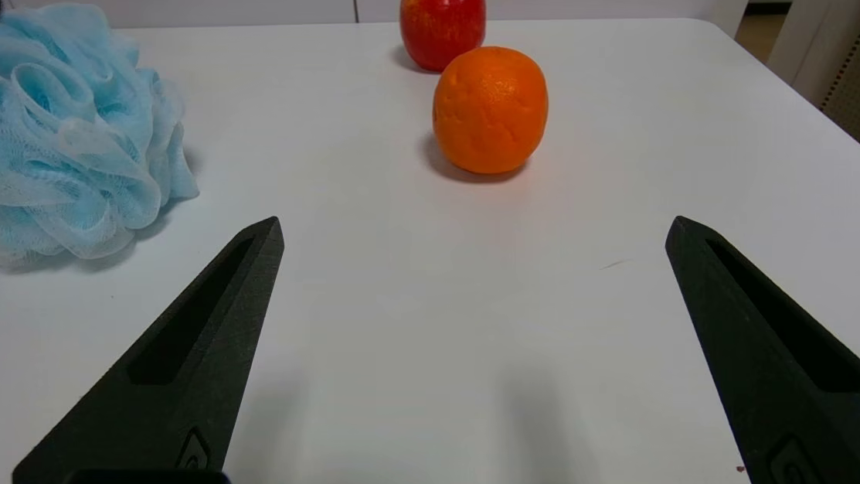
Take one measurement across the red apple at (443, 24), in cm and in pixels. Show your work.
True size ≈ 7.7 cm
Edge pixels: (400, 32), (485, 17)
Size in the image = √((485 − 400)² + (32 − 17)²) = 86 px
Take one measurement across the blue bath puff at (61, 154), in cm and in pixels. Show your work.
True size ≈ 13.6 cm
Edge pixels: (52, 5), (68, 252)
Size in the image = √((68 − 52)² + (252 − 5)²) = 248 px
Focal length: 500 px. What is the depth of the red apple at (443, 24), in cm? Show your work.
Depth = focal length × true size / size in the image = 500 × 7.7 / 86 = 44.8 cm
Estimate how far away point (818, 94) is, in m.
0.898
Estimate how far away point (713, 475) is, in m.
0.185
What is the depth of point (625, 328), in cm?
23.8
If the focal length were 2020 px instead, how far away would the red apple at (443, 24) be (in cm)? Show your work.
Depth = focal length × true size / size in the image = 2020 × 7.7 / 86 = 180.9 cm
